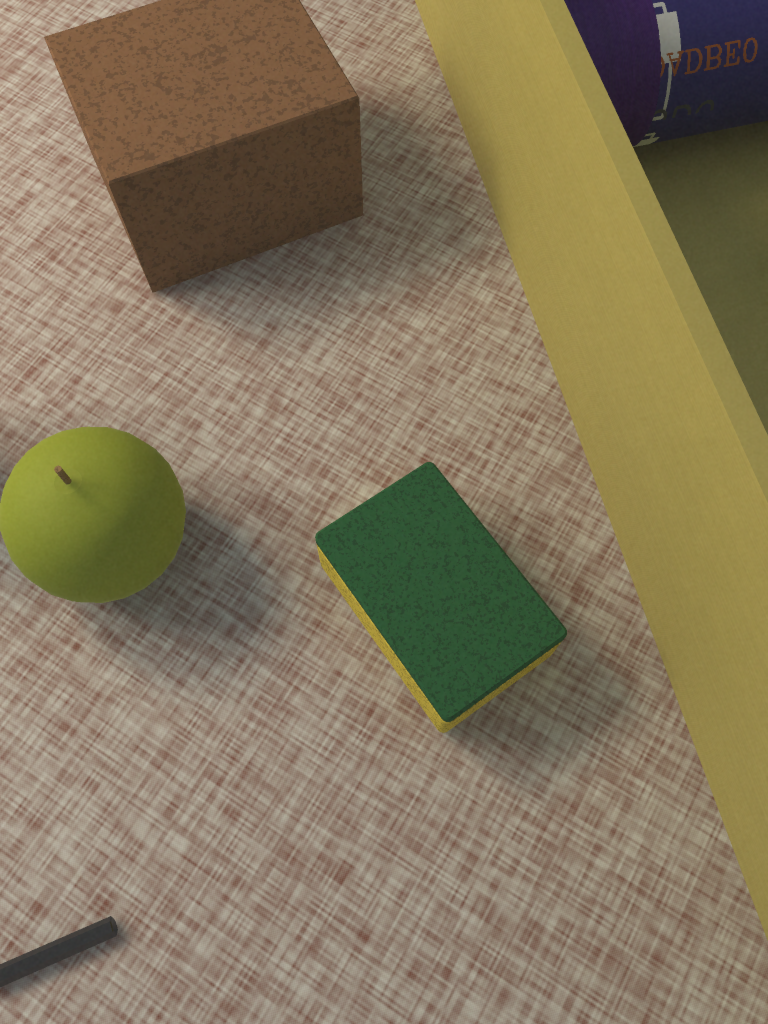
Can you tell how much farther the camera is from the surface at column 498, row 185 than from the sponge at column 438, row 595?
94 millimetres
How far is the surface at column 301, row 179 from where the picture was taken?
388 millimetres
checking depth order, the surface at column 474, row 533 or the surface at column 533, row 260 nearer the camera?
The surface at column 474, row 533
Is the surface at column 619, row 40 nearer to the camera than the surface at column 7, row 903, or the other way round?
The surface at column 7, row 903
